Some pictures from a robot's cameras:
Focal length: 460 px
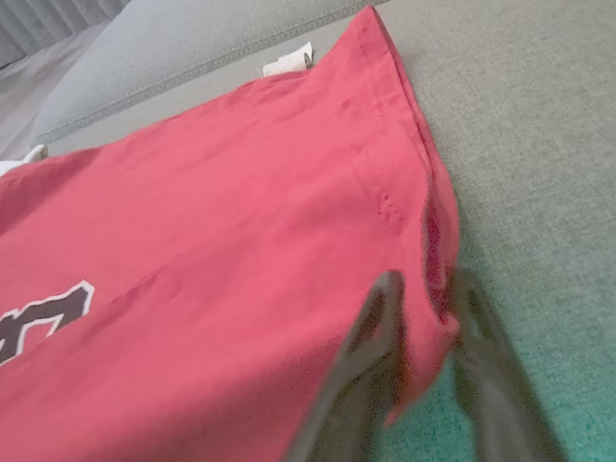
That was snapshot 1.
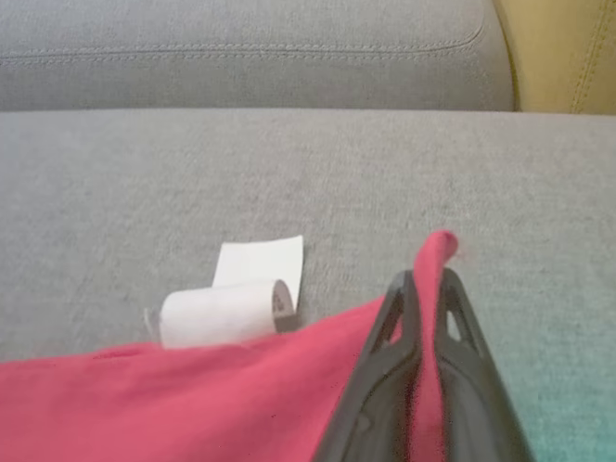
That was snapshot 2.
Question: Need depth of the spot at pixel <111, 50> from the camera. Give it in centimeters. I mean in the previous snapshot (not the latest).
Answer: Close to 70.9 cm.

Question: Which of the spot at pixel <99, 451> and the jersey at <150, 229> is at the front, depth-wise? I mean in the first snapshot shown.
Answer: Pretty sure it's the spot at pixel <99, 451>.

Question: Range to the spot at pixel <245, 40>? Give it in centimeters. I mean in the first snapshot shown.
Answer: Maybe 58.4 cm.

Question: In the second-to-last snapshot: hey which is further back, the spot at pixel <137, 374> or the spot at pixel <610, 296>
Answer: The spot at pixel <137, 374>.

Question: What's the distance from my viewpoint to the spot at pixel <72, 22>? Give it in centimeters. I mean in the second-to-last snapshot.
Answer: That's 369.9 cm.

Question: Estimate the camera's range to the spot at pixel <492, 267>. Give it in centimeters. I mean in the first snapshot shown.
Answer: The spot at pixel <492, 267> sits about 13.4 cm away.

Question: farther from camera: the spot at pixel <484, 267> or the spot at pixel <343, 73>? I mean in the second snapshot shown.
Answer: The spot at pixel <343, 73> lies farther out.

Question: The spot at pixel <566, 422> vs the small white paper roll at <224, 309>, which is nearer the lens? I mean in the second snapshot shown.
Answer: The spot at pixel <566, 422> sits closer.

